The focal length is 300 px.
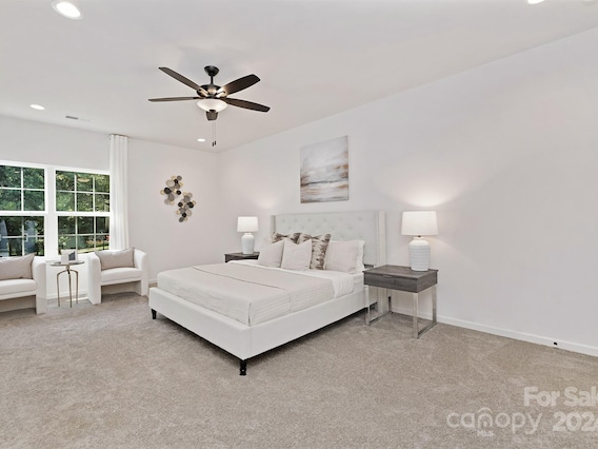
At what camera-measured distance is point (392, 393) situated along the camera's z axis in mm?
2109

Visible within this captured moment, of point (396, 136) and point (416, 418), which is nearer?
point (416, 418)

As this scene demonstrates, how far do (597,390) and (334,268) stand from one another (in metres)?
2.48

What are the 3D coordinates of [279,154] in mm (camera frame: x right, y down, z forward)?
(-356, -1274, 5407)

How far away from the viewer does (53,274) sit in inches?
192

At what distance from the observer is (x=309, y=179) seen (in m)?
4.90

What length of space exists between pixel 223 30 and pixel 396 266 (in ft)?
10.2

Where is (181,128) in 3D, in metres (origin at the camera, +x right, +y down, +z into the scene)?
(-1.98, -1.63, 5.00)

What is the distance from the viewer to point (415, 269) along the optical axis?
340cm

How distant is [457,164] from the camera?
3.37 m

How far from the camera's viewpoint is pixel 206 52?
9.05 feet

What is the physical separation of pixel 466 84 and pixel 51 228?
6.35 m

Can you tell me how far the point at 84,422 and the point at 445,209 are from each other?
3.73 meters

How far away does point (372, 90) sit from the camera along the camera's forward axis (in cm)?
370

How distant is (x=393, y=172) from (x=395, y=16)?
1.90 metres

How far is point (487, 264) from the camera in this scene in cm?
320

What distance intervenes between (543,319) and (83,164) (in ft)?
22.2

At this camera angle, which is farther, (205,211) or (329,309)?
(205,211)

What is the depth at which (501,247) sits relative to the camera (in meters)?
3.10

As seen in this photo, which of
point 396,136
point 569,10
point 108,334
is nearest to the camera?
point 569,10

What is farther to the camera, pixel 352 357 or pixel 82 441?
pixel 352 357

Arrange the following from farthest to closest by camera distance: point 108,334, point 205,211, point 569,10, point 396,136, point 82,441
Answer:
point 205,211, point 396,136, point 108,334, point 569,10, point 82,441

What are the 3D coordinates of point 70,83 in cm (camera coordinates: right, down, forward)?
(-260, -160, 335)
